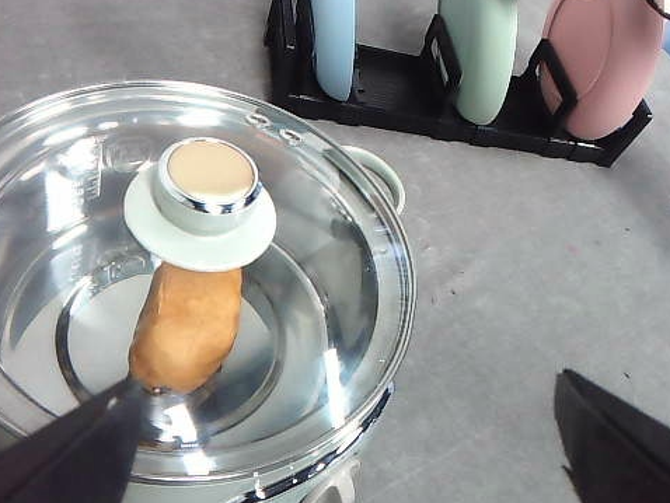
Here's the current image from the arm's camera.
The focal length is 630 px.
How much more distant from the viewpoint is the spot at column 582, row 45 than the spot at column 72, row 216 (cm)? 26.5
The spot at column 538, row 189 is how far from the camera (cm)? 68.4
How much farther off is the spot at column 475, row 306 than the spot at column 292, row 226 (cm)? 11.7
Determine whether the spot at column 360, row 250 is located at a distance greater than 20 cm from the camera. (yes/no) yes
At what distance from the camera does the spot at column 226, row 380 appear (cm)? 41.5
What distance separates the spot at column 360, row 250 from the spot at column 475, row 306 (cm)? 19.7
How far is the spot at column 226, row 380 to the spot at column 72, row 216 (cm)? 13.9
